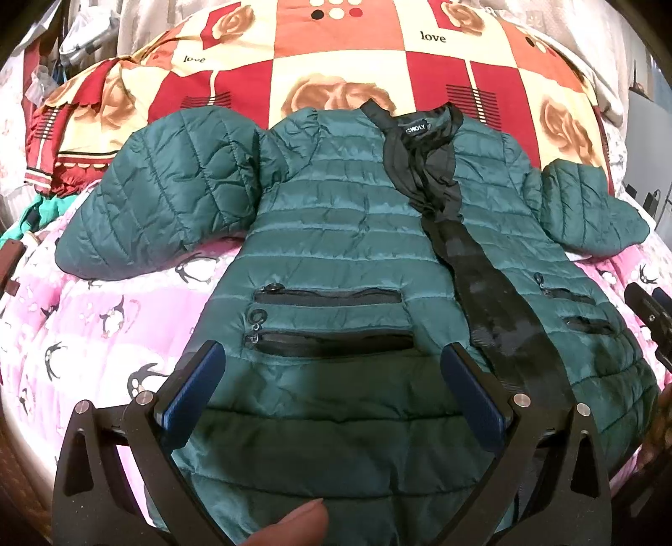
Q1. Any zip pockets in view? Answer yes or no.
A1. Yes.

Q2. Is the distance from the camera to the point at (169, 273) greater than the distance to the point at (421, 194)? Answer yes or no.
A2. No.

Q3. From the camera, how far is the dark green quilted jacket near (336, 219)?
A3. 10.8 inches.

